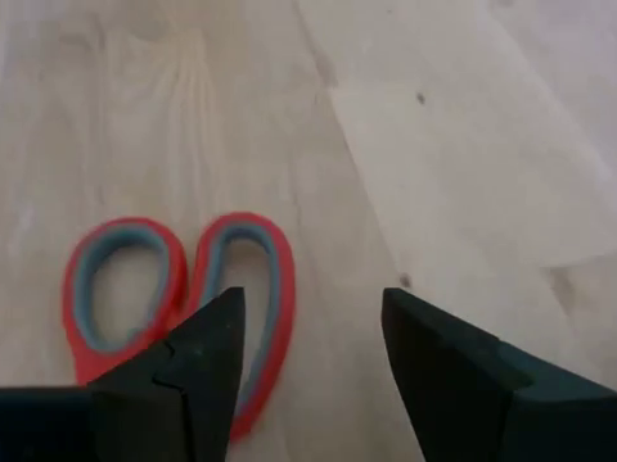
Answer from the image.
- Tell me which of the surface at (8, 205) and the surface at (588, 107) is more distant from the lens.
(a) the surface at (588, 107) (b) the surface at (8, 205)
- (a) the surface at (588, 107)
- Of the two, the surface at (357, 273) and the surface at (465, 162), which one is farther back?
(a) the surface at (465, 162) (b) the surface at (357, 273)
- (a) the surface at (465, 162)
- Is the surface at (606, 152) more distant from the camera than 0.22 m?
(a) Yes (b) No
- (b) No
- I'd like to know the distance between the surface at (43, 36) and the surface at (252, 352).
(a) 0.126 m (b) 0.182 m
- (b) 0.182 m
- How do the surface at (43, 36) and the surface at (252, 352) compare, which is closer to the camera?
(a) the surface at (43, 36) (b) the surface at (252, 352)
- (b) the surface at (252, 352)
